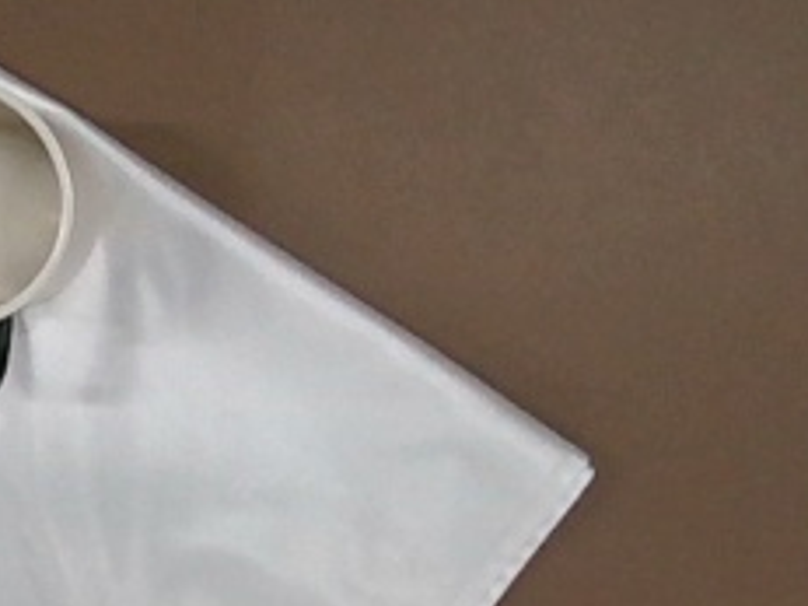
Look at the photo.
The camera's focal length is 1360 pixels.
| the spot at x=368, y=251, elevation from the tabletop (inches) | 0.0 |
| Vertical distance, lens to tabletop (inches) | 23.8 |
